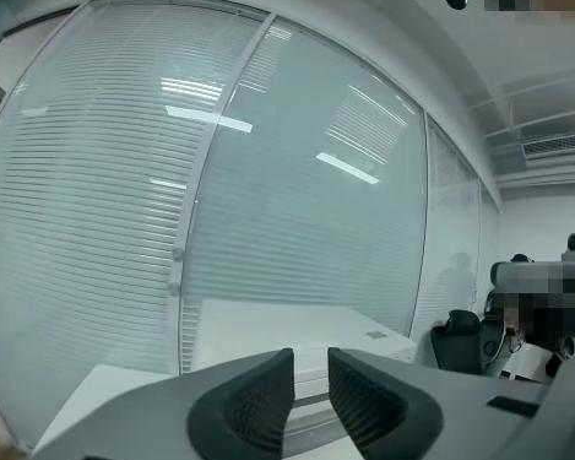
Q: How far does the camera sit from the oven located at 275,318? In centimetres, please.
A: 35.0 centimetres.
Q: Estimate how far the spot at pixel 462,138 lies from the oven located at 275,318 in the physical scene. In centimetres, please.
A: 208.7 centimetres.
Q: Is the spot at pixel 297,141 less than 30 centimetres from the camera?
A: No.
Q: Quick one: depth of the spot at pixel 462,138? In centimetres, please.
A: 119.7 centimetres.
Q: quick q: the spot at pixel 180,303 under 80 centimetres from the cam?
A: Yes.
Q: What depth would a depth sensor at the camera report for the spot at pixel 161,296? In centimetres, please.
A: 44.5 centimetres.
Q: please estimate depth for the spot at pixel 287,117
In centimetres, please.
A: 63.1 centimetres.
